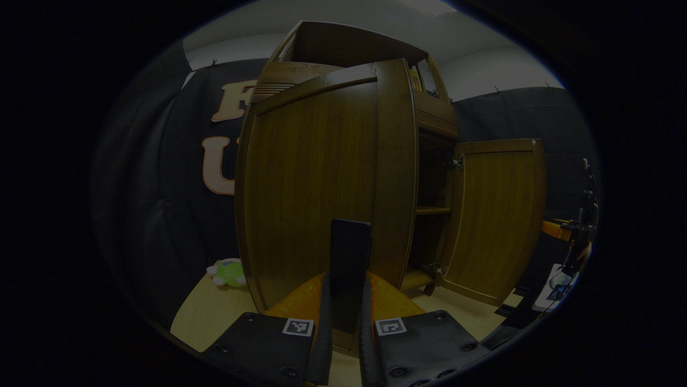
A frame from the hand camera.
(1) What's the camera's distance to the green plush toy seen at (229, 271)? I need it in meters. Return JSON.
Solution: {"result_m": 0.428}
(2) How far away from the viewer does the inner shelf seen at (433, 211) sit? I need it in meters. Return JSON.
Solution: {"result_m": 0.422}
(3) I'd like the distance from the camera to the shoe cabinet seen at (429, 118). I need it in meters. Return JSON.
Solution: {"result_m": 0.372}
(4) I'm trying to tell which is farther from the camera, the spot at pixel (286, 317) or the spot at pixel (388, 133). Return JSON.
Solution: {"result": "spot at pixel (388, 133)"}
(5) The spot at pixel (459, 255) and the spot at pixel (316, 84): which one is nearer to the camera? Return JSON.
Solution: {"result": "spot at pixel (316, 84)"}
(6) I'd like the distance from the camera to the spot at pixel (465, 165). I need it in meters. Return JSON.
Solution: {"result_m": 0.381}
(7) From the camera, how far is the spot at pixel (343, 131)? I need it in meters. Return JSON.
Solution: {"result_m": 0.167}
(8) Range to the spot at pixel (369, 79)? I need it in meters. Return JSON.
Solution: {"result_m": 0.144}
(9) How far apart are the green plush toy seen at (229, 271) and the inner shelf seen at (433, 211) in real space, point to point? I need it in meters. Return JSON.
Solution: {"result_m": 0.669}
